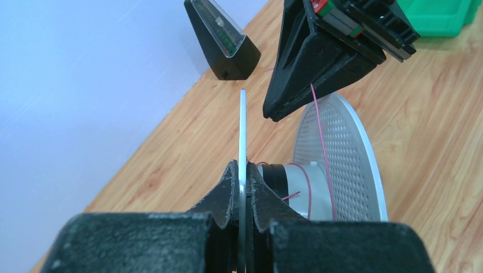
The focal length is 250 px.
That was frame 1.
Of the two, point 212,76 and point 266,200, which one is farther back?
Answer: point 212,76
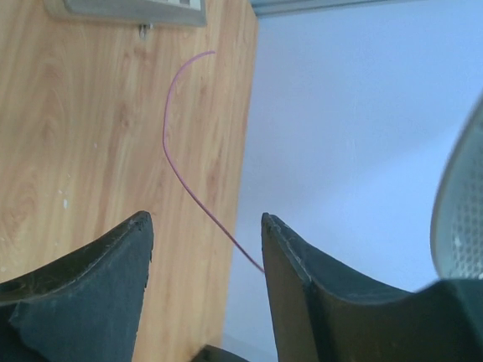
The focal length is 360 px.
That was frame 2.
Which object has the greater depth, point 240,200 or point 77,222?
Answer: point 240,200
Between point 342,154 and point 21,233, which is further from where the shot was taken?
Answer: point 342,154
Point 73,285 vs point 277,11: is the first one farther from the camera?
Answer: no
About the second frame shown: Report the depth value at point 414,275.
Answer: about 67.7 cm
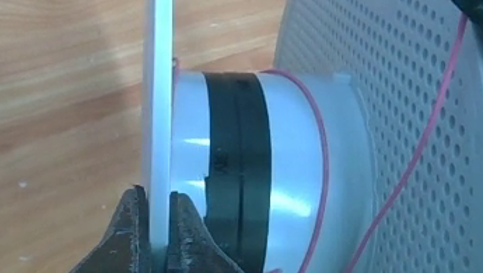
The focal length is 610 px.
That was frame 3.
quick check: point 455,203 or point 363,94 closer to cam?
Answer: point 455,203
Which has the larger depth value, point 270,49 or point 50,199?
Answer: point 270,49
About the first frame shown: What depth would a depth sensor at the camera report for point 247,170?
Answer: about 12.7 cm
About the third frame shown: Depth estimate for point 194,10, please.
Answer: about 41.1 cm
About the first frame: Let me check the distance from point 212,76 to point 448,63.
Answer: about 50.7 cm
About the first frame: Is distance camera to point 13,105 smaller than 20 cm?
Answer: no
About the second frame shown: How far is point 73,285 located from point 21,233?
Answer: about 26.4 cm
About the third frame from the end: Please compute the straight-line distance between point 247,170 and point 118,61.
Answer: about 55.9 cm
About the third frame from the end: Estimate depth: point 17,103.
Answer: about 47.4 cm
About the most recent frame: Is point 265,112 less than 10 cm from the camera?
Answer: no
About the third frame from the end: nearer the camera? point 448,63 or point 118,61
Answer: point 448,63
